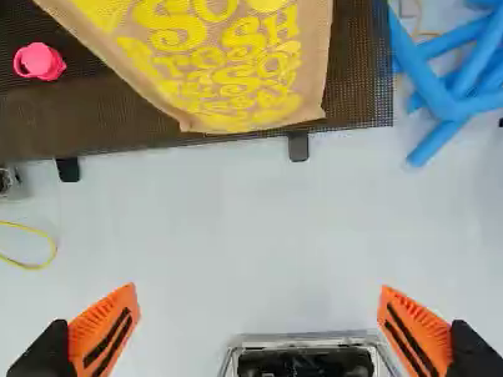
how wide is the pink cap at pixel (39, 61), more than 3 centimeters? yes
